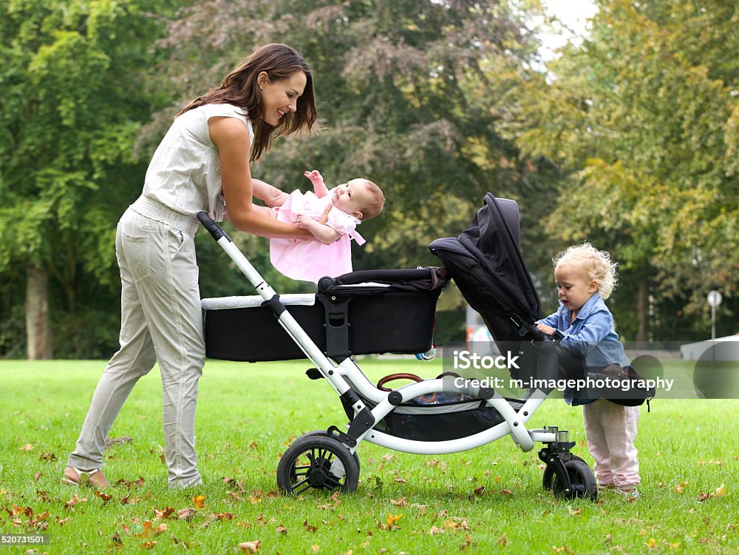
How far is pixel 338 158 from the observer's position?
21874mm

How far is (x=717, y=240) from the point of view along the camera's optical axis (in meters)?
18.6

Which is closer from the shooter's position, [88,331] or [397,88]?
[397,88]

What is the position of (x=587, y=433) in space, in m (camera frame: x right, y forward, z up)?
(1.07, 4.82, -0.76)

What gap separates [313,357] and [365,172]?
1713 cm

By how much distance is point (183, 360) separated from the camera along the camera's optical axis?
4.56 m

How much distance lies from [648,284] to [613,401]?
31793 millimetres

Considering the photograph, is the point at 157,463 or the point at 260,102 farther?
the point at 157,463

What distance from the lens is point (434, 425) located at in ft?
15.0

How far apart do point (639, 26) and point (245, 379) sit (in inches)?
376

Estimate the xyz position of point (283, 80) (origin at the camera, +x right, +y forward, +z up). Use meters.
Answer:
(-0.40, 4.54, 0.91)

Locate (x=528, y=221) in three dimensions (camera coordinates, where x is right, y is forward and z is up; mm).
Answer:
(4175, 25738, 1463)

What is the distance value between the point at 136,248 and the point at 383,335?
1196mm

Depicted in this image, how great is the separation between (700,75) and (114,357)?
14046 mm

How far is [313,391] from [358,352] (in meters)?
8.00

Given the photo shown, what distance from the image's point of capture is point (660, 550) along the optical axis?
3.47 metres

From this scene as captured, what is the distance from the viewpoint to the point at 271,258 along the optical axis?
482 centimetres

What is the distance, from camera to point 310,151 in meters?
21.8

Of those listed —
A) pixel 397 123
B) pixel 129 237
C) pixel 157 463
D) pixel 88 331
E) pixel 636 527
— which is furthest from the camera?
pixel 88 331

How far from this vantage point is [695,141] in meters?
17.1

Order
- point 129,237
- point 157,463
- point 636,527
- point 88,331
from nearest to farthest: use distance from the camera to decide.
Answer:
point 636,527 < point 129,237 < point 157,463 < point 88,331

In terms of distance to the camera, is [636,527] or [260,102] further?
[260,102]

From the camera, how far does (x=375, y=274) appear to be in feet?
14.5
